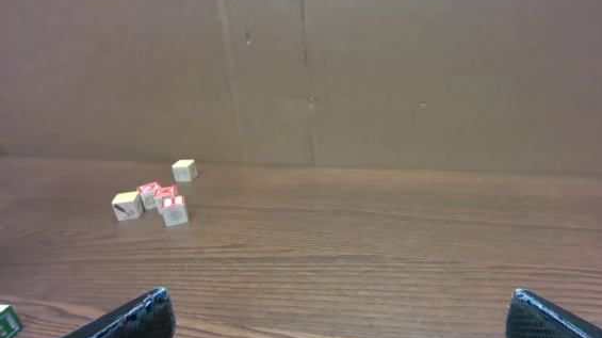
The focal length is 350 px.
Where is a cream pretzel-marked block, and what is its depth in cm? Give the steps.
Position in the image: (174, 208)
Opposite edges: (171, 198), (176, 224)
Size in pixels = sqrt((176 - 171)^2 + (224 - 198)^2) = 26 px
Physical size ≈ 3.8 cm
Distance = focal length * physical size / size in pixels = 350 * 3.8 / 26 = 51.2 cm
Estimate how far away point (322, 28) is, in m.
0.547
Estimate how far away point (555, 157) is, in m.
0.567
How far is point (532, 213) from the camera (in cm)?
47.6
